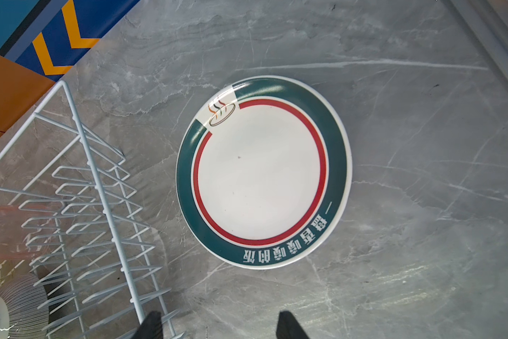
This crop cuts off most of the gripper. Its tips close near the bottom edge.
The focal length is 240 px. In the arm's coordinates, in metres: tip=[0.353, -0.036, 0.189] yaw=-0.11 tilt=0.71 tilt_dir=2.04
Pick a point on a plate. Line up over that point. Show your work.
Plate: at (264, 159)
Going straight down, the gripper lands at: (287, 261)
Gap right in the picture ≈ -0.024 m
Gap up in the picture ≈ 0.095 m
Picture right, in the arm's axes = (cos(yaw), sin(yaw)) = (cos(-0.11), sin(-0.11)) = (0.994, -0.110)
Picture up, in the arm's axes = (-sin(yaw), cos(yaw)) = (0.110, 0.994)
Move = gap right · picture right + gap up · picture up = -0.024 · (0.994, -0.110) + 0.095 · (0.110, 0.994) = (-0.013, 0.097) m
Target = tip + move = (0.353, -0.036) + (-0.013, 0.097) = (0.340, 0.061) m
Distance to move = √((-0.013)² + 0.097²) = 0.098 m
Lined up to begin with (within 0.02 m)? 0.098 ≥ 0.02, so no
